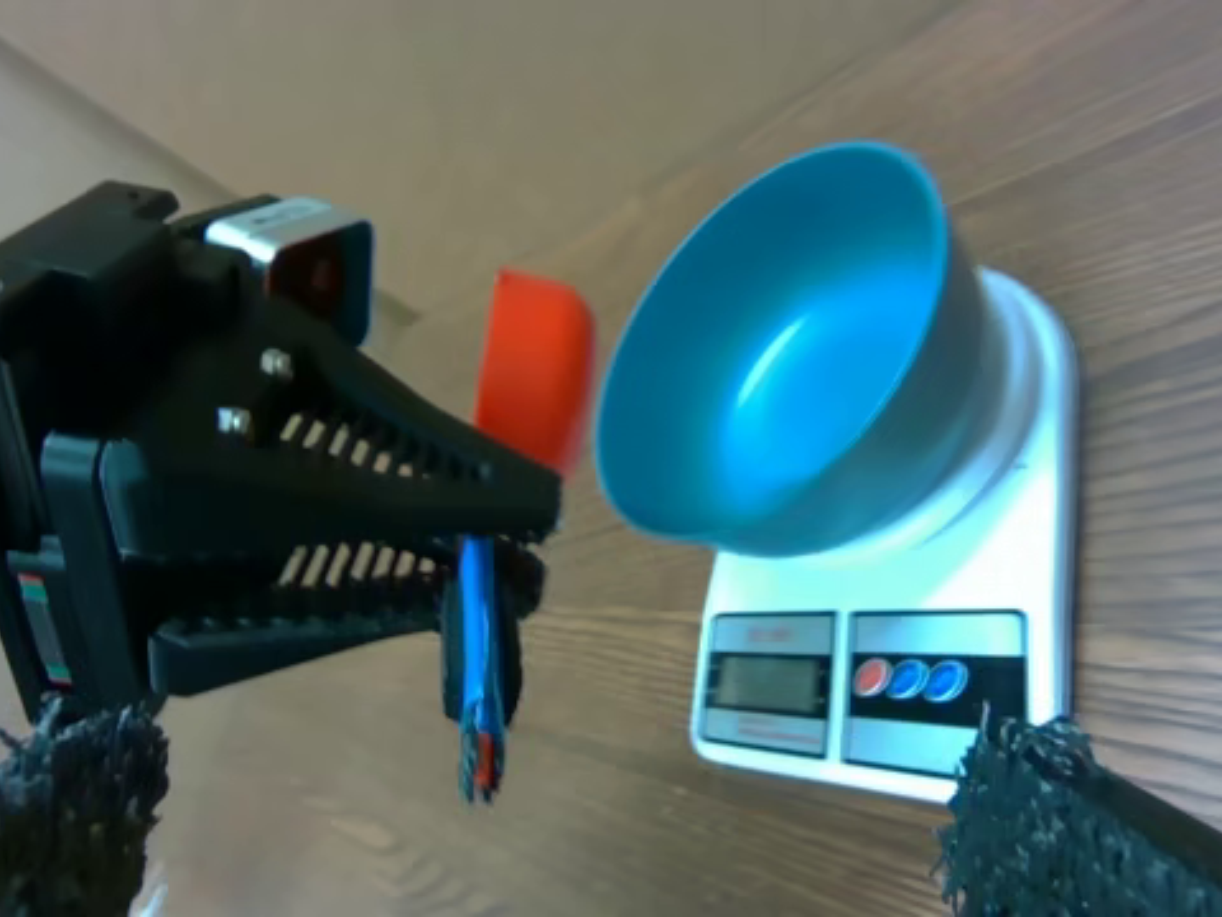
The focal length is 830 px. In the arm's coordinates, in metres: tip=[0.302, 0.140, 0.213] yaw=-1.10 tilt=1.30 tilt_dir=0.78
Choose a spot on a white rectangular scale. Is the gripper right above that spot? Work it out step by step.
White rectangular scale: pixel (877, 635)
Spot straight below the gripper: below the picture
Offset right in the picture ≈ -0.057 m
Offset up in the picture ≈ 0.119 m
Picture right, in the arm's axes = (cos(yaw), sin(yaw)) = (cos(-1.10), sin(-1.10)) = (0.454, -0.891)
Picture up, in the arm's axes = (-sin(yaw), cos(yaw)) = (0.891, 0.454)
Move = offset right × picture right + offset up × picture up = -0.057 × (0.454, -0.891) + 0.119 × (0.891, 0.454) = (0.080, 0.105) m
Target = tip + move = (0.302, 0.140) + (0.080, 0.105) = (0.382, 0.245) m
Length of the move = √(0.080² + 0.105²) = 0.132 m
Lined up (within 0.02 m)? 0.132 ≥ 0.02, so no
